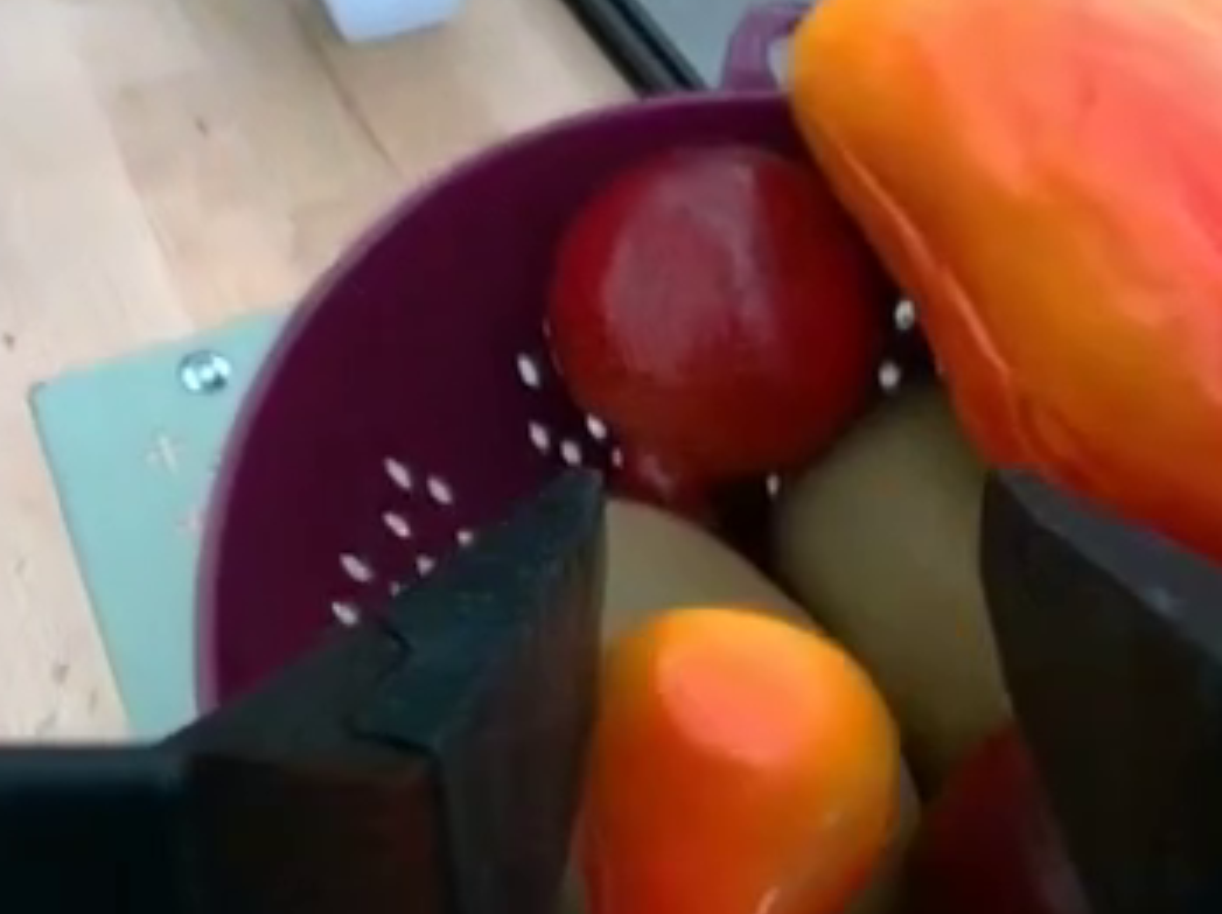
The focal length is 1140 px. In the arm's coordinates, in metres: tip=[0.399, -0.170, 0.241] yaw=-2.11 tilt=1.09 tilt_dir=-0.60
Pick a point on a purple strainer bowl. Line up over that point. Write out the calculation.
Purple strainer bowl: at (407, 432)
Spot straight below the gripper: below the picture
Error right in the picture ≈ -0.043 m
Error up in the picture ≈ 0.033 m
Picture right, in the arm's axes = (cos(yaw), sin(yaw)) = (cos(-2.11), sin(-2.11)) = (-0.513, -0.858)
Picture up, in the arm's axes = (-sin(yaw), cos(yaw)) = (0.858, -0.513)
Move = error right · picture right + error up · picture up = -0.043 · (-0.513, -0.858) + 0.033 · (0.858, -0.513) = (0.050, 0.020) m
New position = tip + move = (0.399, -0.170) + (0.050, 0.020) = (0.449, -0.150) m
Distance to move = √(0.050² + 0.020²) = 0.054 m
Lined up to begin with (within 0.02 m)? 0.054 ≥ 0.02, so no
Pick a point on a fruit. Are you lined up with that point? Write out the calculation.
Fruit: at (719, 299)
Spot straight below the gripper: below the picture
Error right in the picture ≈ -0.003 m
Error up in the picture ≈ 0.044 m
Picture right, in the arm's axes = (cos(yaw), sin(yaw)) = (cos(-2.11), sin(-2.11)) = (-0.513, -0.858)
Picture up, in the arm's axes = (-sin(yaw), cos(yaw)) = (0.858, -0.513)
Move = error right · picture right + error up · picture up = -0.003 · (-0.513, -0.858) + 0.044 · (0.858, -0.513) = (0.039, -0.020) m
New position = tip + move = (0.399, -0.170) + (0.039, -0.020) = (0.438, -0.190) m
Distance to move = √(0.039² + (-0.020)²) = 0.044 m
Lined up (within 0.02 m)? 0.044 ≥ 0.02, so no
